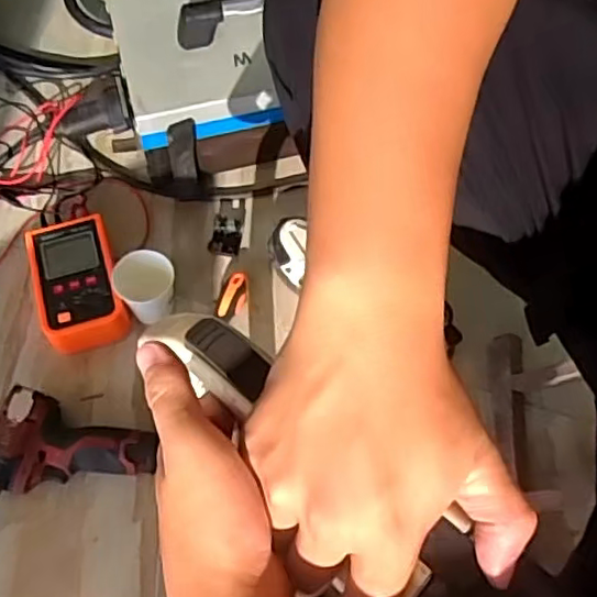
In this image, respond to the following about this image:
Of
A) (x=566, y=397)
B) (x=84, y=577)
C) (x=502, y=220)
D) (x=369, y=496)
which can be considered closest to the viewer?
(x=369, y=496)

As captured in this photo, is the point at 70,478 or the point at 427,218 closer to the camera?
the point at 427,218

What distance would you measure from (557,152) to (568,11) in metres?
0.086

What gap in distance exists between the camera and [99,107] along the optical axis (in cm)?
96.2

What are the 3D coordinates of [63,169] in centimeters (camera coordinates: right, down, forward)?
(-35.4, -19.3, 99.7)

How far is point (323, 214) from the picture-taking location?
264 millimetres

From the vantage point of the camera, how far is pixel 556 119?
42.0cm

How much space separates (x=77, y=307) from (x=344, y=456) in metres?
0.634

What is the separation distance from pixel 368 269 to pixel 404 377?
0.145ft

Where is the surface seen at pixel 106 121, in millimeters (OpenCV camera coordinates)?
(-279, -257, 963)

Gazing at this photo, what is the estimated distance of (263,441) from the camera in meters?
0.276

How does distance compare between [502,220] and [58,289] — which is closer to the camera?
[502,220]

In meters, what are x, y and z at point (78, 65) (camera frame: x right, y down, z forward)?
(-0.373, -0.395, 1.122)

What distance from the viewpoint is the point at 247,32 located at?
878 millimetres

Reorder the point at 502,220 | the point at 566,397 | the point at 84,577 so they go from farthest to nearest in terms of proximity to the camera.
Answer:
the point at 566,397
the point at 84,577
the point at 502,220

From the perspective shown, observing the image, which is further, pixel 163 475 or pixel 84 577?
pixel 84 577

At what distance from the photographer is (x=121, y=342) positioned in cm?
85.9

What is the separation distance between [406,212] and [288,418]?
94 mm

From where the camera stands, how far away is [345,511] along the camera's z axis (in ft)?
0.844

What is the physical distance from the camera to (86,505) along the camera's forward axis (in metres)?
0.769

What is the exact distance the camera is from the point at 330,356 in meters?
0.266

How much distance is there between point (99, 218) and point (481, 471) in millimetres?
709

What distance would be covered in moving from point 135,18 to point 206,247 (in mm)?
329
